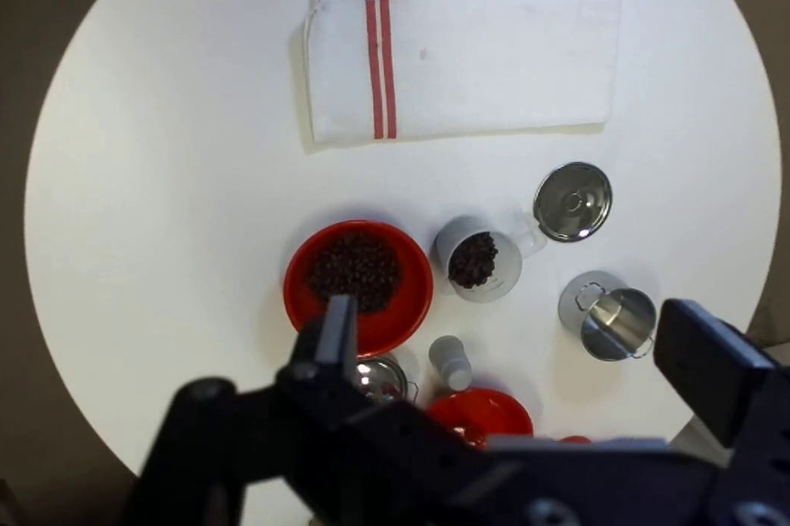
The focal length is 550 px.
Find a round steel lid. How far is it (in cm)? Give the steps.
Location: (571, 204)
Edge pixels: (537, 219), (609, 185)
Size in pixels = sqrt((609 - 537)^2 + (219 - 185)^2) = 80 px
Physical size ≈ 9.1 cm
Depth = focal length * physical size / size in pixels = 550 * 9.1 / 80 = 62.6 cm
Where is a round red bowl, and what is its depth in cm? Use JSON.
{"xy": [385, 329], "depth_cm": 63.2}
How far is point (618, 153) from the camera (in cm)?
64.7
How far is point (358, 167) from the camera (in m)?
0.609
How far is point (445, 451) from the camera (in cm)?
8.6
